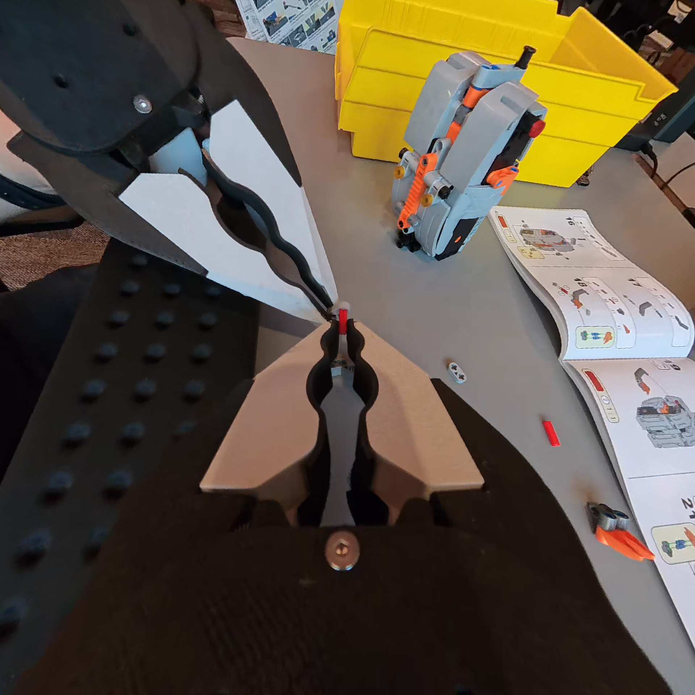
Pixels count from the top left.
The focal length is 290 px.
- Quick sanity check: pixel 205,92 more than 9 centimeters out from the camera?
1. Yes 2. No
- 1
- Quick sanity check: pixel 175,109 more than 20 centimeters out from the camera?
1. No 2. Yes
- 1
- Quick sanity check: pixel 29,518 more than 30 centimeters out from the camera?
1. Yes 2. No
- 2
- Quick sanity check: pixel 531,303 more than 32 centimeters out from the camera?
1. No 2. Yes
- 1
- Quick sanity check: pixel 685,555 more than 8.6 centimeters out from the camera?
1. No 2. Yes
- 2
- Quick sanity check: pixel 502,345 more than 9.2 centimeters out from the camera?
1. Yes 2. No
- 1
